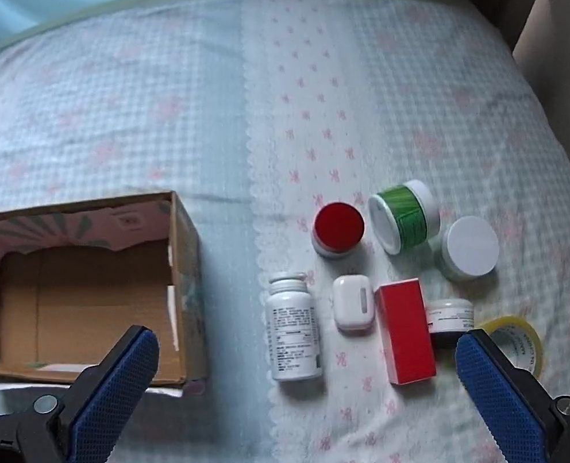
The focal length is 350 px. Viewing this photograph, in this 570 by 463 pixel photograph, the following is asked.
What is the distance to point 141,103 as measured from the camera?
0.448m

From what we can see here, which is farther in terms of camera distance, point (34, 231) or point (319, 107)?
point (319, 107)

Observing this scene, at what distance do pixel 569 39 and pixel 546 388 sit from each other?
2.226ft

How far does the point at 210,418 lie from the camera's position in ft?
1.034

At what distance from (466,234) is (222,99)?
1.143 ft

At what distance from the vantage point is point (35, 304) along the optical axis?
0.346 meters

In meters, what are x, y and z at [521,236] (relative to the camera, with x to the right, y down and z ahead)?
(0.297, 0.007, 0.374)

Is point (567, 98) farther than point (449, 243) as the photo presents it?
Yes

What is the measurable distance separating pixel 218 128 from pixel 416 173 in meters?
0.253

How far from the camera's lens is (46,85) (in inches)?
18.53

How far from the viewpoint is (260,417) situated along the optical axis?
0.317m

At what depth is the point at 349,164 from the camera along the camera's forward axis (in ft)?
1.357

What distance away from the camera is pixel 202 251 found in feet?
1.243

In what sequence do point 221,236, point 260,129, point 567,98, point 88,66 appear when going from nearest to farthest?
point 221,236, point 260,129, point 88,66, point 567,98

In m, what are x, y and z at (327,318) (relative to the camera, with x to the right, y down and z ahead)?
(0.043, 0.090, 0.357)

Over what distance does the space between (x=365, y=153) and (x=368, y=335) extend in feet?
0.709

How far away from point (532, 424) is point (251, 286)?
32.1 cm

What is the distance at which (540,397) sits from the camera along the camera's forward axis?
67 millimetres

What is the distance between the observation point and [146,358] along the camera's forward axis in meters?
0.107

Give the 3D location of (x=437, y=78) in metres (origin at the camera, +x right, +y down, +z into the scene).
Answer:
(0.228, -0.233, 0.465)

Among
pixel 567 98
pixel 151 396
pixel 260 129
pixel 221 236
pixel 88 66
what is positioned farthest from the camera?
pixel 567 98

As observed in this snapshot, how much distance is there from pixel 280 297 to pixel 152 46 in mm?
448

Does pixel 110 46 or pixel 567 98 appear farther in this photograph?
pixel 567 98
